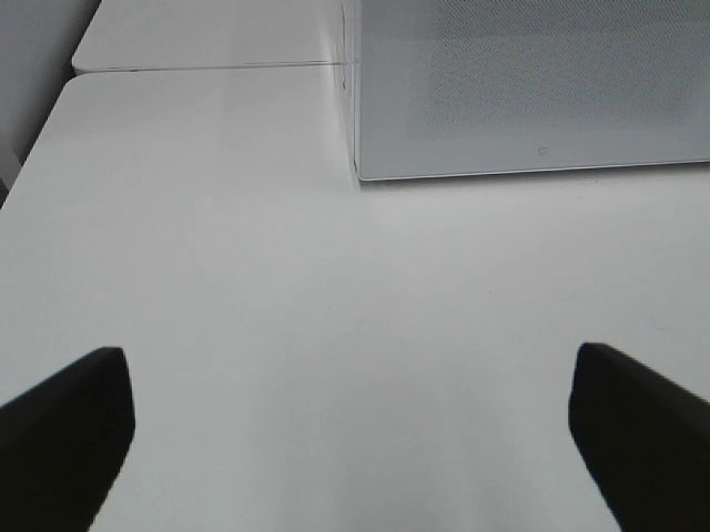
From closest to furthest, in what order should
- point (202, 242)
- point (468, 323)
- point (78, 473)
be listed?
point (78, 473)
point (468, 323)
point (202, 242)

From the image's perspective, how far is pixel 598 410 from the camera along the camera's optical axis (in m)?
0.110

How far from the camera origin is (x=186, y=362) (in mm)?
412

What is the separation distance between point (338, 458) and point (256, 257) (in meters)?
0.193

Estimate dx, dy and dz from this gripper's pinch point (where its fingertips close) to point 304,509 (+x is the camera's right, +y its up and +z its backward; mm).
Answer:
(-30, -132, -217)

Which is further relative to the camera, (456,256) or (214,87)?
(214,87)

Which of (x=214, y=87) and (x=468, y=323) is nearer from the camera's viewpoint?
(x=468, y=323)

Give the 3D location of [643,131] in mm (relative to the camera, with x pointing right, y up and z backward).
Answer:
(264, 100, -501)

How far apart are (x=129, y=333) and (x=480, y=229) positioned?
0.307 m

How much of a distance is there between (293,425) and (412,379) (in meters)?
0.090

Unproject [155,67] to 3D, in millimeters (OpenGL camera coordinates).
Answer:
(-257, 228, -720)

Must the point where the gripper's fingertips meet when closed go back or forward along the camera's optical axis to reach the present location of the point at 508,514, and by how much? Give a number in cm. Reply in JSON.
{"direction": "forward", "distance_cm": 21.2}

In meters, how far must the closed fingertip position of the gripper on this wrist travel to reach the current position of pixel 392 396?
0.279

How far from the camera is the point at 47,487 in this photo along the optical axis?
0.089 meters

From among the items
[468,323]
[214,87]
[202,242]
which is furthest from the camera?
[214,87]

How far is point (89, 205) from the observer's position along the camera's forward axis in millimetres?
538

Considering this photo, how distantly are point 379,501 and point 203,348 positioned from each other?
0.172 meters

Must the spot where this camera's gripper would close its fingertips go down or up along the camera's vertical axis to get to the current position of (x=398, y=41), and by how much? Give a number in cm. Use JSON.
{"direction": "up", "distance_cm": 18.5}

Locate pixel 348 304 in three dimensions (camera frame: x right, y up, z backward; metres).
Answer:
(-0.003, -0.051, -0.444)

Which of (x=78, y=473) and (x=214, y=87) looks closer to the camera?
(x=78, y=473)

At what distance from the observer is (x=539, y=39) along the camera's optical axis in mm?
433

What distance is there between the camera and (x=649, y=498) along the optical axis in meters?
0.095

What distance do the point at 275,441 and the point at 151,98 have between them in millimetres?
469

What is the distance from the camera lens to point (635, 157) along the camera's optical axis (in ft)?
1.714

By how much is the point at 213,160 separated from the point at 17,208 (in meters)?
0.192

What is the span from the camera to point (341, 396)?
1.276 feet

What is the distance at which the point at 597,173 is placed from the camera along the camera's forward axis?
1.758 ft
